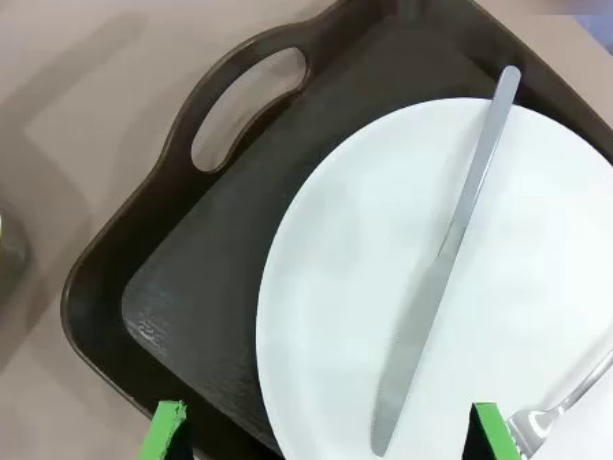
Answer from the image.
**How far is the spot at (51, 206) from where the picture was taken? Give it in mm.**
239

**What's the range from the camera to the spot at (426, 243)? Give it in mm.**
243

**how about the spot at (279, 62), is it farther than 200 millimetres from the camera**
yes

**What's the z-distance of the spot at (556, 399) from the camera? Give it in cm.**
23.7

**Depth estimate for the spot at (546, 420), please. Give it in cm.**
23.3

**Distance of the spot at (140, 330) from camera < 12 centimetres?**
no

